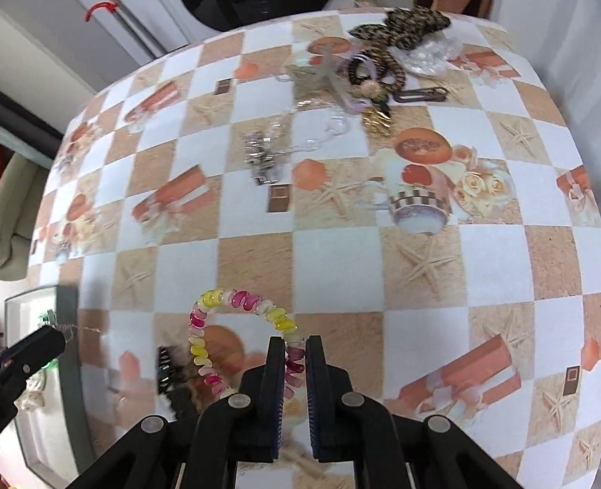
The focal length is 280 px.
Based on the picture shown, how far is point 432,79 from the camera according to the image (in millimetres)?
243

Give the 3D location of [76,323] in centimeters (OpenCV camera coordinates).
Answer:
(-26.9, 8.7, 25.2)

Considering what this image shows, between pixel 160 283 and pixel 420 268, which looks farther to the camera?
pixel 160 283

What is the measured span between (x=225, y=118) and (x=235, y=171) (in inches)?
2.95

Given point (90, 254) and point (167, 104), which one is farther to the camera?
point (167, 104)

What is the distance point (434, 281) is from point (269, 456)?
0.578 feet

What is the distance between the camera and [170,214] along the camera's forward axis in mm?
258

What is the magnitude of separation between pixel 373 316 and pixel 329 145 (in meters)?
0.150

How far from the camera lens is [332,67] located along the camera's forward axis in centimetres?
23.6

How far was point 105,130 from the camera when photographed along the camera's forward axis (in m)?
0.336

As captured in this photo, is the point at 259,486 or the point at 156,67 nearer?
the point at 259,486

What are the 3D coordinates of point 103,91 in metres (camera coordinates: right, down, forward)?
(-0.367, -0.305, 0.383)

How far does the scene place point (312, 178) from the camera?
0.774ft

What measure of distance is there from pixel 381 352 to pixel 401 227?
0.310 feet

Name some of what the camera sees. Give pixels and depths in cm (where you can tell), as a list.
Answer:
- tray (25, 301)
- dark hair clip (169, 372): 20.2 cm

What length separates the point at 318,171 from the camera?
0.236 meters

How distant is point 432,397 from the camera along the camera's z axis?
0.553ft

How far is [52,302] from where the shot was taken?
27.0 centimetres
